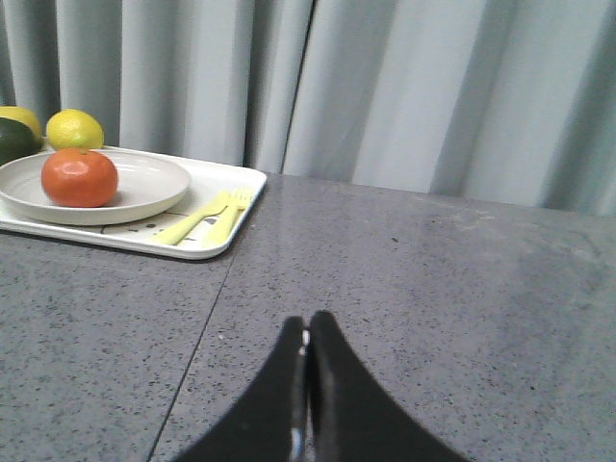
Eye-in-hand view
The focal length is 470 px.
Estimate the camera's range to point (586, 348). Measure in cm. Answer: Around 39.5 cm
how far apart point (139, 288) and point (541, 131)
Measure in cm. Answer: Around 59.8 cm
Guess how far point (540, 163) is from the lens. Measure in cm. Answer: Around 71.3 cm
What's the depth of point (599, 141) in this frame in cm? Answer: Around 71.0 cm
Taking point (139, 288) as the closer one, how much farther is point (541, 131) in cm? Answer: Around 30.6 cm
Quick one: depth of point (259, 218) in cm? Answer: Around 55.9 cm
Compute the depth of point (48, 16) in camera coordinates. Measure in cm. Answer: Around 69.4 cm
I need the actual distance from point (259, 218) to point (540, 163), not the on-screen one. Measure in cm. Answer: Around 44.1 cm
